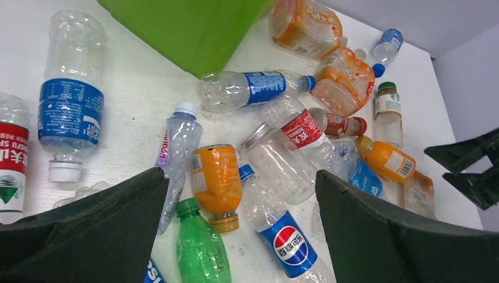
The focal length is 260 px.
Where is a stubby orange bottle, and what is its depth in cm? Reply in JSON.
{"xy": [392, 164], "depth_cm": 49.1}
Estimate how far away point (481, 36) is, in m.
0.760
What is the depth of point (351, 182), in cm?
45.9
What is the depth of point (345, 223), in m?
0.101
